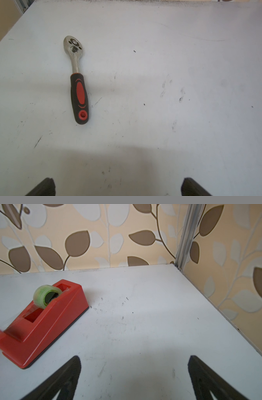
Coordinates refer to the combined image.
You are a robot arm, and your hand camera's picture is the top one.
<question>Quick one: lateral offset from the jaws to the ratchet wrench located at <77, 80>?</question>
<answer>left: 2.0 inches</answer>
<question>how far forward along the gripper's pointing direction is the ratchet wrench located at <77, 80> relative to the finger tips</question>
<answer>approximately 4.2 inches</answer>
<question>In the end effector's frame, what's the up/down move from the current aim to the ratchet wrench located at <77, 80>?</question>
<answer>up: 1.8 inches</answer>
